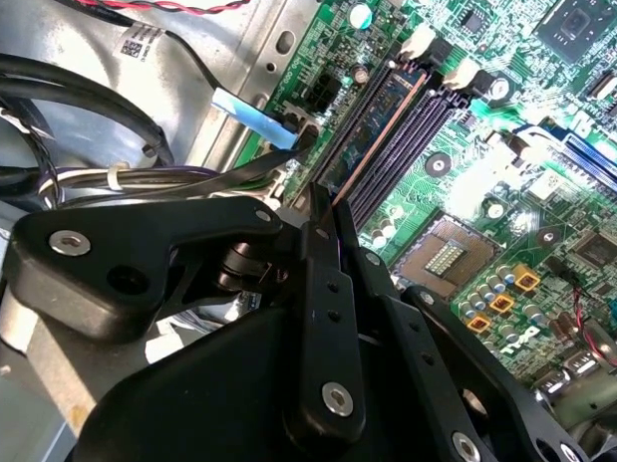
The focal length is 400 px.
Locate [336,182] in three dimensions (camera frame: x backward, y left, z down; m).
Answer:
(-0.181, -0.013, -0.022)

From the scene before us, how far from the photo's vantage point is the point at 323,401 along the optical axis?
6.3 centimetres

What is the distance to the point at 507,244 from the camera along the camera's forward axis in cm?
20.5

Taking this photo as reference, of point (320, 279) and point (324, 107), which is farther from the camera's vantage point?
point (324, 107)

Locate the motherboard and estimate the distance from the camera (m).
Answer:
(456,200), 0.191 m

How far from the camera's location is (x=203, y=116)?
0.180m

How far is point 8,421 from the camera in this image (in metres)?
0.161

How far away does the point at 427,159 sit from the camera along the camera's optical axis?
18.0 centimetres

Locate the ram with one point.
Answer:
(371, 135)

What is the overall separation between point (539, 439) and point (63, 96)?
160 mm

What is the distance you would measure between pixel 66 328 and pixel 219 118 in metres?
0.132

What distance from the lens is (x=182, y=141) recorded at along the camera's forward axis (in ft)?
0.607

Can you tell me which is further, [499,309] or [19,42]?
[499,309]

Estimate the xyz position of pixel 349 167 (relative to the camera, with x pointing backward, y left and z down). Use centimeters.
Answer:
(-17.7, -1.8, -2.8)

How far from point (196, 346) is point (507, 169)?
16.7 cm

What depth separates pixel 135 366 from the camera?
0.067 m

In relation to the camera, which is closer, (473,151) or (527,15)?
(527,15)

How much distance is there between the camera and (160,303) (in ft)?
0.231
